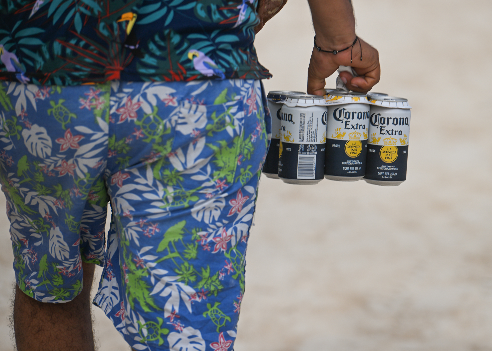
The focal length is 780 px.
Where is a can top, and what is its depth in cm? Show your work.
Position in the image: (345, 98)
Opposite edges: (325, 97), (367, 98)
Span in pixels = √((367 - 325)² + (98 - 97)²) = 42 px
Physical span ≈ 6.0 cm
Distance from the camera = focal length · physical span / span in pixels = 780 · 6.0 / 42 = 111.4 cm
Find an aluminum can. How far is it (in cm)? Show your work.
Position in the image: (302, 139)
Opposite edges: (300, 183), (305, 95)
Span in pixels = √((305 - 300)² + (183 - 95)²) = 88 px
Physical span ≈ 12.4 cm
Distance from the camera = focal length · physical span / span in pixels = 780 · 12.4 / 88 = 109.9 cm
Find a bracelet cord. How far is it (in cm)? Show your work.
Position in the image: (342, 49)
Opposite edges: (316, 48), (361, 48)
Span in pixels = 361 - 316 = 45 px
Physical span ≈ 6.4 cm
Distance from the camera = focal length · physical span / span in pixels = 780 · 6.4 / 45 = 110.9 cm
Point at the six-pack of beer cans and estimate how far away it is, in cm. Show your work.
Position in the image: (338, 137)
Opposite edges: (271, 136), (407, 139)
Span in pixels = √((407 - 271)² + (139 - 136)²) = 136 px
Physical span ≈ 19.4 cm
Distance from the camera = focal length · physical span / span in pixels = 780 · 19.4 / 136 = 111.3 cm
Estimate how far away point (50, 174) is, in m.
0.88
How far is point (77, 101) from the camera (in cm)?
83.7
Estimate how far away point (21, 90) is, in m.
0.85
